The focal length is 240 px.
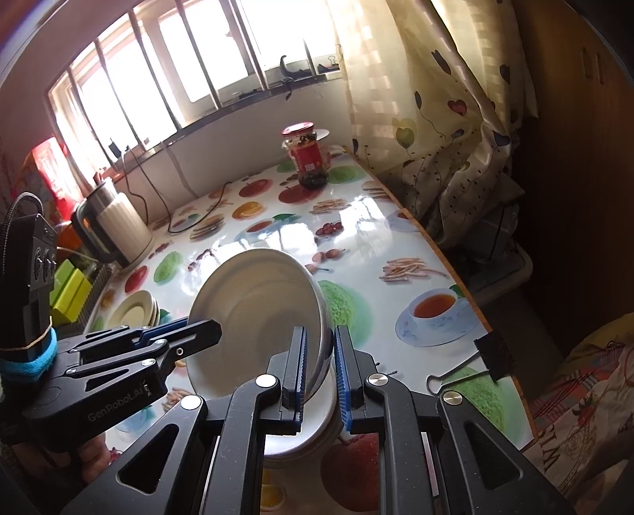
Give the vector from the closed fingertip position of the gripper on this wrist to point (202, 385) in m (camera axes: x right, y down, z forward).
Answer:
(-0.077, 0.041, 0.006)

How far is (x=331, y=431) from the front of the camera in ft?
0.525

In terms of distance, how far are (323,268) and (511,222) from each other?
0.597m

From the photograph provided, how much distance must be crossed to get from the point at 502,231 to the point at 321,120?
1.956ft

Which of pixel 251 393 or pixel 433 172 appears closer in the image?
pixel 251 393

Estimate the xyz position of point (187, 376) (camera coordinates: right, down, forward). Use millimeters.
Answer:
(-171, 143, 268)

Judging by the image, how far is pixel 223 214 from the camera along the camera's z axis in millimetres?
539

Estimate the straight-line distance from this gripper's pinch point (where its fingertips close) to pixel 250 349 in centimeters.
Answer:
5.5

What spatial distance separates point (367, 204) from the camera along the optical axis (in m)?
0.405

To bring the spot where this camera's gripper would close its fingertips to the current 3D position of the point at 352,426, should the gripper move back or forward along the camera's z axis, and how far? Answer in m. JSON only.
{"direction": "back", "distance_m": 0.065}

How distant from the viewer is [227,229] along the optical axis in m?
0.483

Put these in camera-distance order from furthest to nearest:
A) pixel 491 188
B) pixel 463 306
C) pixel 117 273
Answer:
pixel 117 273 → pixel 491 188 → pixel 463 306

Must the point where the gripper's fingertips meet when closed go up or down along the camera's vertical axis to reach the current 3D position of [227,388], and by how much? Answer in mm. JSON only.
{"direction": "down", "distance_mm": 42}

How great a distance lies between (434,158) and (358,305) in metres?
0.425

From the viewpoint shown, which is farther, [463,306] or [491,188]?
[491,188]

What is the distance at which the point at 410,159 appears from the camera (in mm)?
505

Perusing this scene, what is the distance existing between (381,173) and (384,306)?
0.436 m

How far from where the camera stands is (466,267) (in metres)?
0.606

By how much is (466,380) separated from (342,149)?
630mm

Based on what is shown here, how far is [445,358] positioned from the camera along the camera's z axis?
205mm

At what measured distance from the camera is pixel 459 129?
43.2 cm

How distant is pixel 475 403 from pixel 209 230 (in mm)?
556

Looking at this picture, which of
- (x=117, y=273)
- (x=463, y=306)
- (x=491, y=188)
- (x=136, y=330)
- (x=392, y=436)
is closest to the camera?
(x=392, y=436)

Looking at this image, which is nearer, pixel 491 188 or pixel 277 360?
pixel 277 360

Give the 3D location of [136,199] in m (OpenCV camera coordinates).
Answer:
(-0.602, -0.232, 0.624)

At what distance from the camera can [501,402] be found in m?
0.153

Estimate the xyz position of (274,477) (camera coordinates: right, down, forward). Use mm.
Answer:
(-41, 198, 167)
